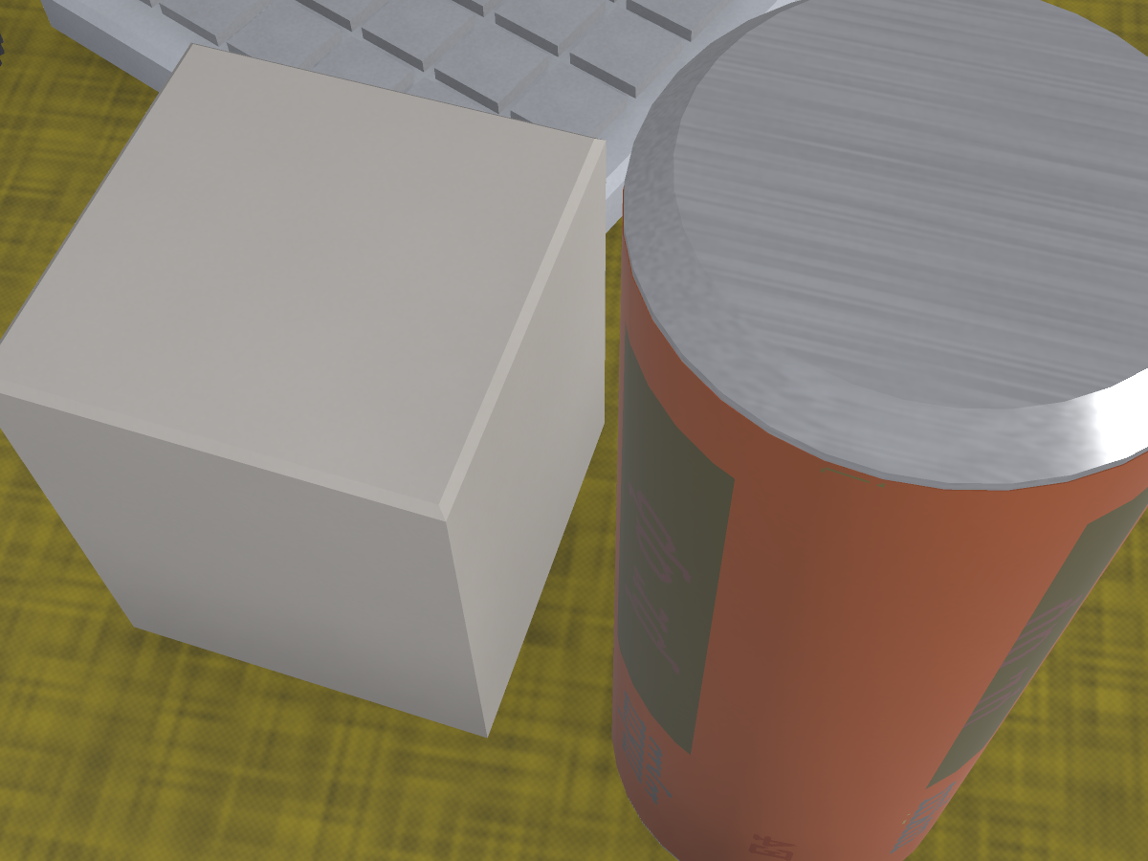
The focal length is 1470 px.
[INFO] closer to camera (the surface at 148,651 vs the block at 323,377): the block at 323,377
[INFO] dist the block at 323,377 to the surface at 148,651: 8.7 centimeters
[INFO] depth of the surface at 1085,755: 23.1 centimeters
[INFO] distance camera to the surface at 956,228: 11.6 centimeters
